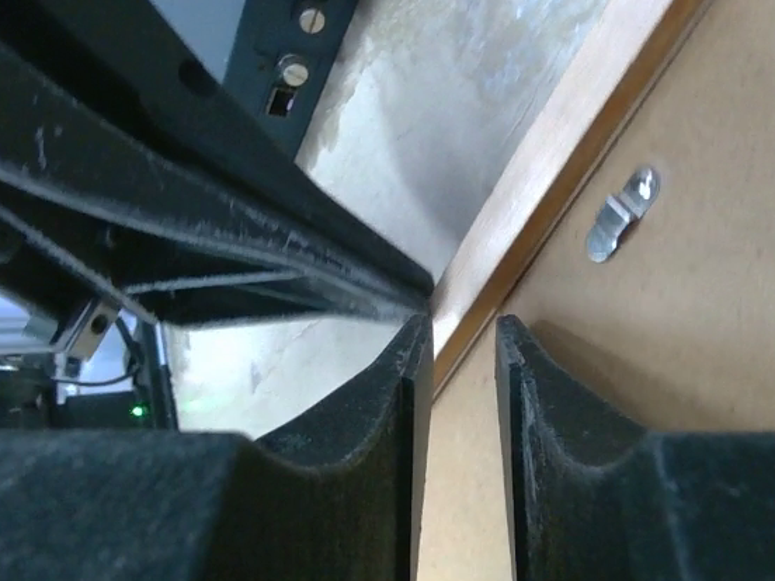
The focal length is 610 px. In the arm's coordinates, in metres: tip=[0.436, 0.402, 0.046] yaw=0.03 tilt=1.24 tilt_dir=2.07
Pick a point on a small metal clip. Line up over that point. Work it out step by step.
Small metal clip: at (626, 206)
Spot straight below the gripper: (511, 325)
Error right in the picture ≈ 0.040 m
Error up in the picture ≈ 0.025 m
Picture right, in the arm's axes = (cos(yaw), sin(yaw)) = (cos(0.03), sin(0.03)) = (1.000, 0.030)
Picture up, in the arm's axes = (-sin(yaw), cos(yaw)) = (-0.030, 1.000)
Move = error right * picture right + error up * picture up = 0.040 * (1.000, 0.030) + 0.025 * (-0.030, 1.000) = (0.039, 0.026) m
Target = tip + move = (0.436, 0.402) + (0.039, 0.026) = (0.475, 0.428) m
Length of the move = sqrt(0.039^2 + 0.026^2) = 0.047 m
Already lined up (within 0.02 m)? 0.047 >= 0.02, so no
